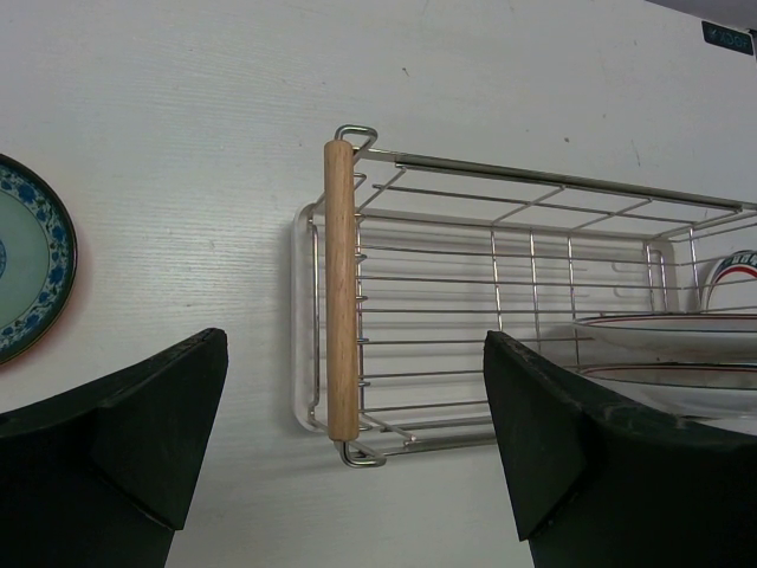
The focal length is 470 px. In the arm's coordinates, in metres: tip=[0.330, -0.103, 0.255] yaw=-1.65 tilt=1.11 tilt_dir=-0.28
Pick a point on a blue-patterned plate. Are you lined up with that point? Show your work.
Blue-patterned plate: pixel (38, 237)
Where the gripper would land if lowered vertically: (249, 361)
Gap right in the picture ≈ -0.149 m
Gap up in the picture ≈ 0.081 m
Picture right, in the arm's axes = (cos(yaw), sin(yaw)) = (cos(-1.65), sin(-1.65)) = (-0.079, -0.997)
Picture up, in the arm's axes = (-sin(yaw), cos(yaw)) = (0.997, -0.079)
Move = gap right × picture right + gap up × picture up = -0.149 × (-0.079, -0.997) + 0.081 × (0.997, -0.079) = (0.093, 0.142) m
Goal = tip + move = (0.330, -0.103) + (0.093, 0.142) = (0.423, 0.039) m
Length of the move = √(0.093² + 0.142²) = 0.170 m
Lined up (within 0.02 m)? 0.170 ≥ 0.02, so no
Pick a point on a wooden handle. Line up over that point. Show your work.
Wooden handle: pixel (340, 184)
Where the gripper would land if lowered vertically: (249, 361)
Gap right in the picture ≈ 0.015 m
Gap up in the picture ≈ 0.081 m
Picture right, in the arm's axes = (cos(yaw), sin(yaw)) = (cos(-1.65), sin(-1.65)) = (-0.079, -0.997)
Picture up, in the arm's axes = (-sin(yaw), cos(yaw)) = (0.997, -0.079)
Move = gap right × picture right + gap up × picture up = 0.015 × (-0.079, -0.997) + 0.081 × (0.997, -0.079) = (0.080, -0.021) m
Goal = tip + move = (0.330, -0.103) + (0.080, -0.021) = (0.410, -0.124) m
Length of the move = √(0.080² + (-0.021)²) = 0.083 m
Lined up before moving (within 0.02 m)? 0.083 ≥ 0.02, so no
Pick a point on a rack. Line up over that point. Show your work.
Rack: pixel (421, 253)
Where the gripper would land if lowered vertically: (249, 361)
Gap right in the picture ≈ 0.150 m
Gap up in the picture ≈ 0.102 m
Picture right, in the arm's axes = (cos(yaw), sin(yaw)) = (cos(-1.65), sin(-1.65)) = (-0.079, -0.997)
Picture up, in the arm's axes = (-sin(yaw), cos(yaw)) = (0.997, -0.079)
Move = gap right × picture right + gap up × picture up = 0.150 × (-0.079, -0.997) + 0.102 × (0.997, -0.079) = (0.090, -0.158) m
Goal = tip + move = (0.330, -0.103) + (0.090, -0.158) = (0.420, -0.261) m
Length of the move = √(0.090² + (-0.158)²) = 0.182 m
Lined up before moving (within 0.02 m)? 0.182 ≥ 0.02, so no
